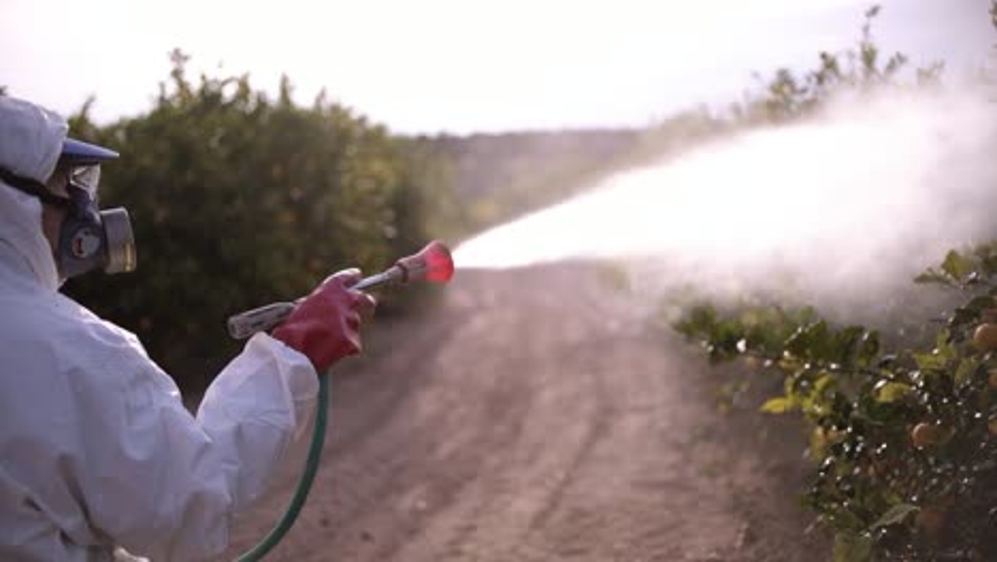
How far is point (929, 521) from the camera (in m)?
3.574
